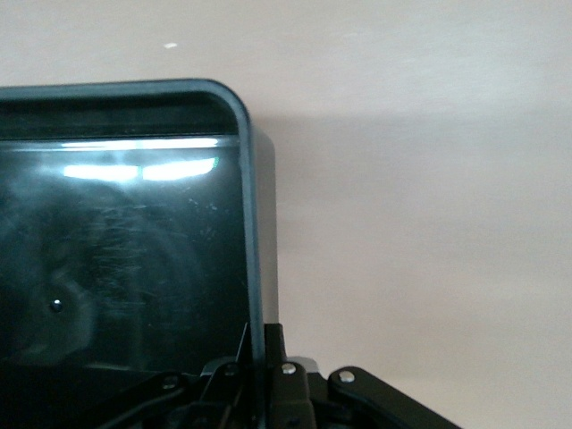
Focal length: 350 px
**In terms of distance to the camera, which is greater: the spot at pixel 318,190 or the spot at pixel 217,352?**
the spot at pixel 318,190

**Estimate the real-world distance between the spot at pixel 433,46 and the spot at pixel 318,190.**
5.6 inches

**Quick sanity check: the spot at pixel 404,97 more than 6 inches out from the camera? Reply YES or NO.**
YES

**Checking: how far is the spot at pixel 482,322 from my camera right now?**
13.2 inches

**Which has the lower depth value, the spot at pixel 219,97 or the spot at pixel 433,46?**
the spot at pixel 219,97

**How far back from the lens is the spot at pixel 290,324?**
13.3 inches

